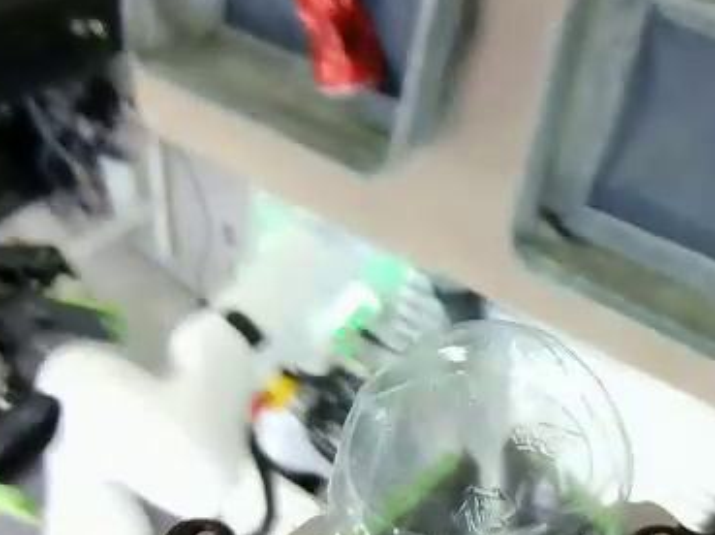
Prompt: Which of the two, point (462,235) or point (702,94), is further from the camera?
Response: Point (462,235), I'd say.

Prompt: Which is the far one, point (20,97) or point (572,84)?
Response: That's point (20,97).

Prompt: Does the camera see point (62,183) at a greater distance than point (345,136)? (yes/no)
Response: Yes.

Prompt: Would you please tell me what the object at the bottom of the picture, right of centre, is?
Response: A clear, round plastic container or lid

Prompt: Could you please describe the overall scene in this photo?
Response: The photo is a tilted, blurry view of a cluttered indoor space, with a beige frame holding grey-rimmed, recessed compartments running across the upper part. A clear, round plastic object is in the foreground, and behind it are white surfaces, dark cables and a patch of green light.

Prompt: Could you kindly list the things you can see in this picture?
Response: I can see a clear round plastic object, a shiny red item, a beige frame with grey-rimmed compartments, dark cables, a rounded white object and a green-lit area.

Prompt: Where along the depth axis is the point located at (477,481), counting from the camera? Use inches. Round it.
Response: 4 in.

